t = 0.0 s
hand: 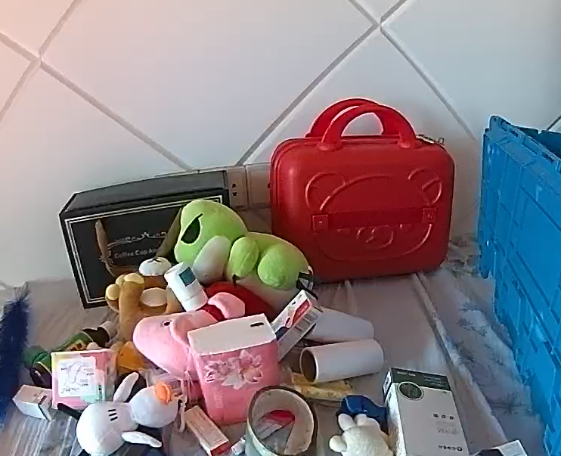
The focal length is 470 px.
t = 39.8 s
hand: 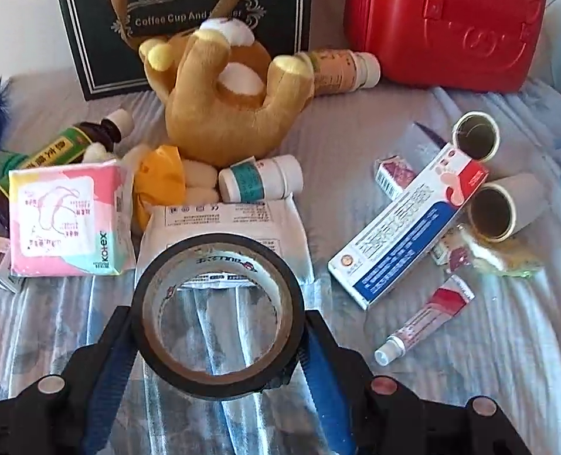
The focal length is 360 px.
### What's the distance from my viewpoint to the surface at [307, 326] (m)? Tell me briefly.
Close to 0.108 metres.

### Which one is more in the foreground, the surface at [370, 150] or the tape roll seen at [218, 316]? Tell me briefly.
The tape roll seen at [218, 316], I think.

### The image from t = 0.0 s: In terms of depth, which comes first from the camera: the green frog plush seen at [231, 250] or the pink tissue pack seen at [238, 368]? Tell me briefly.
The pink tissue pack, I think.

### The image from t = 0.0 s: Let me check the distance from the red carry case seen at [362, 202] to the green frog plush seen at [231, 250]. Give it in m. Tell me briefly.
Around 0.213 metres, point to point.

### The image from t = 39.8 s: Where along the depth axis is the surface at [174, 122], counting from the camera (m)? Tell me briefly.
0.249 metres or so.

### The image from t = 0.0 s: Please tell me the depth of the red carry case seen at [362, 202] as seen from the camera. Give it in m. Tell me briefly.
0.691 metres, roughly.

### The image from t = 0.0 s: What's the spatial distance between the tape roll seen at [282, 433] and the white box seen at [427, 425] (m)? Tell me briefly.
approx 0.159 metres

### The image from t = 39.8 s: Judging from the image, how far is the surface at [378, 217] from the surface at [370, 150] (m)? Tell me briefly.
I get 0.124 metres.

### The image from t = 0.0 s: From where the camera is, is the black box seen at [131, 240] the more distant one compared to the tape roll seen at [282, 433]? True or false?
true

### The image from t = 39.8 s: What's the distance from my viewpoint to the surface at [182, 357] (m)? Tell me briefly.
The surface at [182, 357] sits about 0.199 metres away.

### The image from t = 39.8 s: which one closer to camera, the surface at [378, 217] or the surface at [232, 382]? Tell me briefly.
The surface at [232, 382], I think.

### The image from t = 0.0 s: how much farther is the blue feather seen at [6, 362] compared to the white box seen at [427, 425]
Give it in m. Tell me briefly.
0.152 metres more distance.

